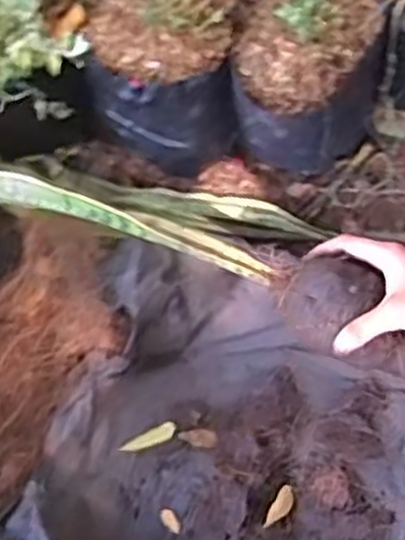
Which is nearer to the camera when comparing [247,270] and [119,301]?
[247,270]

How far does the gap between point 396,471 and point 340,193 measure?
0.993 feet

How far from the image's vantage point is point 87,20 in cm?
74.3

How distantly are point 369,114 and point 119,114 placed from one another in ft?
0.833

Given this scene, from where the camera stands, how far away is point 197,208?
822 millimetres

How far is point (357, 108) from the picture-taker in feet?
2.606

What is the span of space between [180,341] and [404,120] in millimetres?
340

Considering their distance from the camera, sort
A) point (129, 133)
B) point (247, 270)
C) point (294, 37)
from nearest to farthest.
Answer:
1. point (247, 270)
2. point (294, 37)
3. point (129, 133)

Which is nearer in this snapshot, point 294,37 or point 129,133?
point 294,37

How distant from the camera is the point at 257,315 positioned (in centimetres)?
77.1

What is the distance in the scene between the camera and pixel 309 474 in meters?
0.726

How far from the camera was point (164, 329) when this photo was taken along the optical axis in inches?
30.33

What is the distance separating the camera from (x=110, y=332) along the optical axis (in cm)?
75.1

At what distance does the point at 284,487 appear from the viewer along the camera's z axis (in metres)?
0.712

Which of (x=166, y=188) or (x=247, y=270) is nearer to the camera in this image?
(x=247, y=270)

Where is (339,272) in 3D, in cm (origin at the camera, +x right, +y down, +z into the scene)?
(10.2, 0.2, 56.7)

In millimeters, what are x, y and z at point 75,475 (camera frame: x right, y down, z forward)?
(-127, 206, 760)

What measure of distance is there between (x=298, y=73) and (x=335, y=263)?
0.223 meters

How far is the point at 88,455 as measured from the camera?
767mm

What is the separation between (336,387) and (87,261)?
0.274 meters

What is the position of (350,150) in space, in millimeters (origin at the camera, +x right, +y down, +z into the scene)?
(158, -125, 827)

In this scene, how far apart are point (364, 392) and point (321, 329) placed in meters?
0.207

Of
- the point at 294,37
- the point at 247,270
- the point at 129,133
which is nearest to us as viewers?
the point at 247,270
